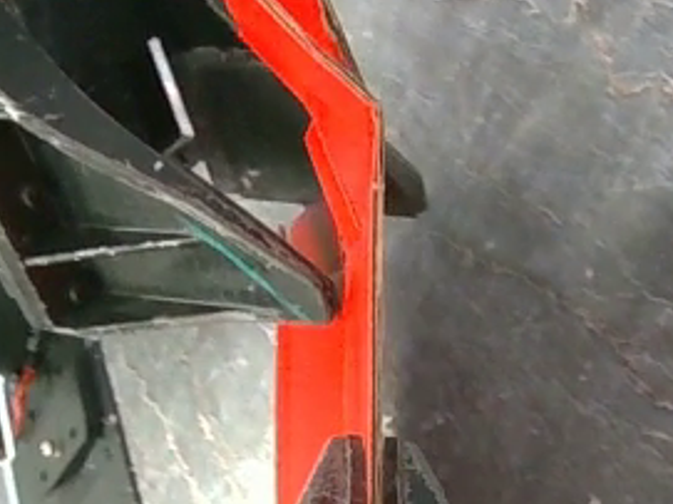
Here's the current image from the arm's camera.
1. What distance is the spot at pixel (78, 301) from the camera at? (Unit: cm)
26.5 cm
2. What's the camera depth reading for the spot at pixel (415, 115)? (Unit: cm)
33.5 cm
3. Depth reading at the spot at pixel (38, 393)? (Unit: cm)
53.3 cm
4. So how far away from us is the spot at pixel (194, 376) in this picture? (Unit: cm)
42.4 cm
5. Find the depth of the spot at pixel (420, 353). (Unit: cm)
31.5 cm
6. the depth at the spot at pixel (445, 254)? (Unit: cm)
31.4 cm
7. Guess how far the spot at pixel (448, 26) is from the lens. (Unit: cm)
33.0 cm
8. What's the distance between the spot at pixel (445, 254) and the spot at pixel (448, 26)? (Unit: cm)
7.8 cm
